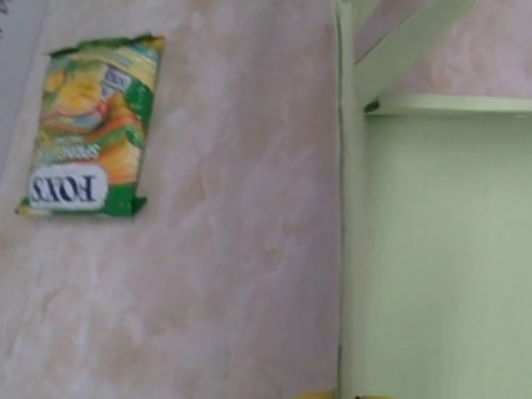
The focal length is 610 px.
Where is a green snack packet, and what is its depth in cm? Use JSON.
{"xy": [100, 82], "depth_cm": 46.7}
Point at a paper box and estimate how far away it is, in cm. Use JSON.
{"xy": [502, 218], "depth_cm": 23.9}
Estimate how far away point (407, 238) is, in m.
0.236
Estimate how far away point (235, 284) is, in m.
0.391
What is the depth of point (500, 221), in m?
0.238
